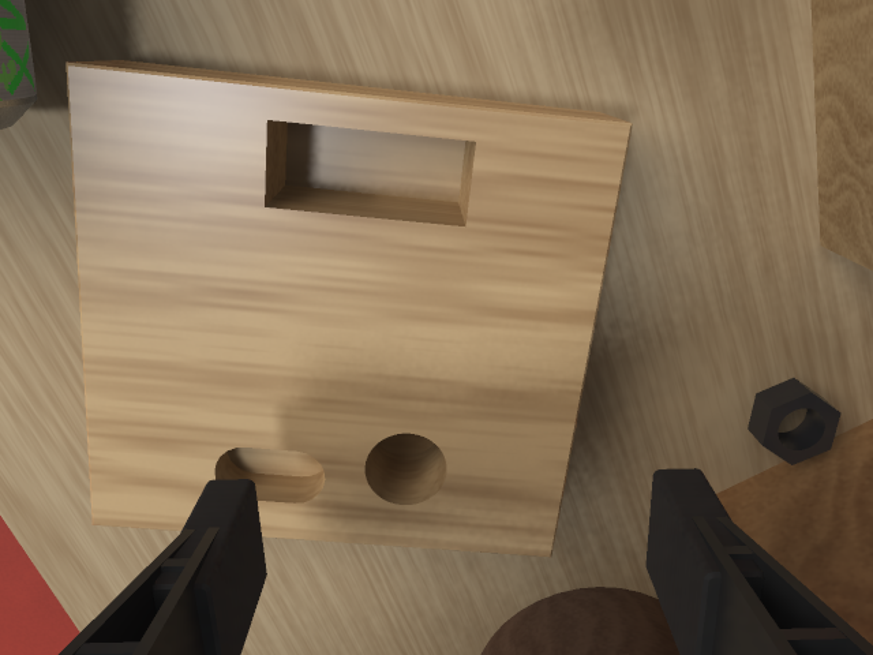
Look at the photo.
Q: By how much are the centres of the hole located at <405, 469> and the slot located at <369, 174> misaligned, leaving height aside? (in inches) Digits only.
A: 2
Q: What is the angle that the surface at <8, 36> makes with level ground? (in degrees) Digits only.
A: 89
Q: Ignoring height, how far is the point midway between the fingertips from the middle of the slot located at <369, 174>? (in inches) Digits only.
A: 2
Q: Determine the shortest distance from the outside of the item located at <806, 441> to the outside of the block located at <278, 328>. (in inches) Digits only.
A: 2
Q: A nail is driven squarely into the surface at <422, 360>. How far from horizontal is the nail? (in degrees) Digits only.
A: 90
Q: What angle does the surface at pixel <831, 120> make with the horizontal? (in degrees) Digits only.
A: 90
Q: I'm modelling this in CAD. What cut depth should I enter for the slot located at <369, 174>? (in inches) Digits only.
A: 1
